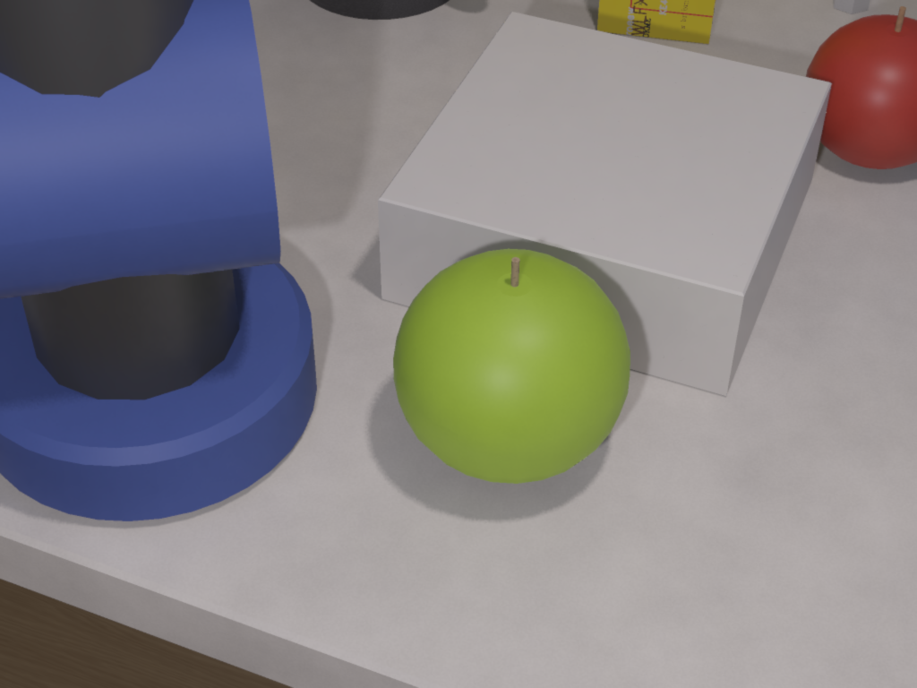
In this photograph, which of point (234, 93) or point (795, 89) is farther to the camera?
point (795, 89)

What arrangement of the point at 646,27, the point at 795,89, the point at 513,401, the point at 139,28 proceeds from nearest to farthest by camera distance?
the point at 139,28 < the point at 513,401 < the point at 795,89 < the point at 646,27

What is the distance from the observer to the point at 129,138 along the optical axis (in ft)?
1.415

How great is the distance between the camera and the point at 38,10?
1.356 feet

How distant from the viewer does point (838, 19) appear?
731 mm

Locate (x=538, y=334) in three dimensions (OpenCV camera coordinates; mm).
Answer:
(25, -3, 479)

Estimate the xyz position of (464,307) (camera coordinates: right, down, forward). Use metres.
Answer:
(0.002, -0.011, 0.486)

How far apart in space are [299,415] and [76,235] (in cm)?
11.7

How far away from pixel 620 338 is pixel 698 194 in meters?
0.085

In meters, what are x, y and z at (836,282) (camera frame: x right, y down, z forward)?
(0.145, -0.023, 0.598)

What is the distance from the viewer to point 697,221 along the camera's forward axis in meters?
0.547

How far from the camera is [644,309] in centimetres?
54.1

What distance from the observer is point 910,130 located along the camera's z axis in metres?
0.613

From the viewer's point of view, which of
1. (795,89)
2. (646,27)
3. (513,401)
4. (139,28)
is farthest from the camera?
(646,27)

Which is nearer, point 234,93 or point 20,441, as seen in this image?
point 234,93

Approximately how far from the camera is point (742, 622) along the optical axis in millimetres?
485

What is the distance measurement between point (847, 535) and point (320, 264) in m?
0.224

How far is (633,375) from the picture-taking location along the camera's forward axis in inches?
22.12

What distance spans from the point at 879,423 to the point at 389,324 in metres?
0.180

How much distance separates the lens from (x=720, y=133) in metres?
0.584

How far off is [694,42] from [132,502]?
35.7 cm

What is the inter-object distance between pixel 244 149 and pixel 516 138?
16.8 centimetres
